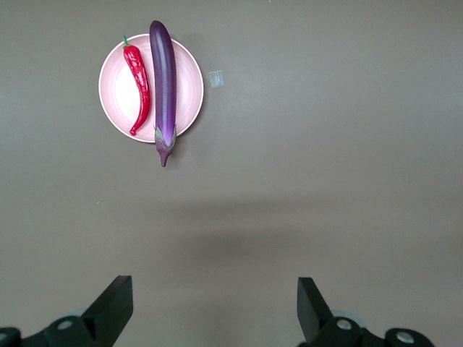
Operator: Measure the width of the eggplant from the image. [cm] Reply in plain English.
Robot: In reality, the eggplant is 3.7 cm wide.
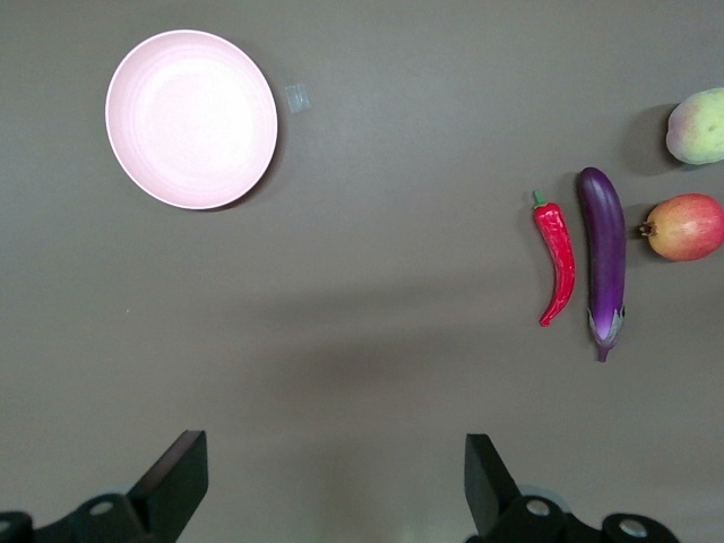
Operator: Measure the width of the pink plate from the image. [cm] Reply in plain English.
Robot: In reality, the pink plate is 19.6 cm wide.
